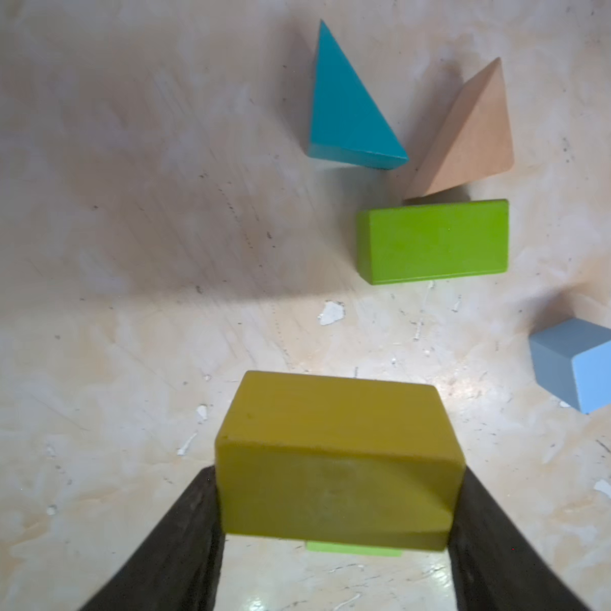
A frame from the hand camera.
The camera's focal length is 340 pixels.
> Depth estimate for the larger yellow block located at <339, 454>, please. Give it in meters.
0.078 meters
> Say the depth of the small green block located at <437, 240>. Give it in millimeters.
139 millimeters
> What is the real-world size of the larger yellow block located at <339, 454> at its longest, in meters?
0.058 meters
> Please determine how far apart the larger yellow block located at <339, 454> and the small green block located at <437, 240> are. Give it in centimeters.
9.2 centimeters
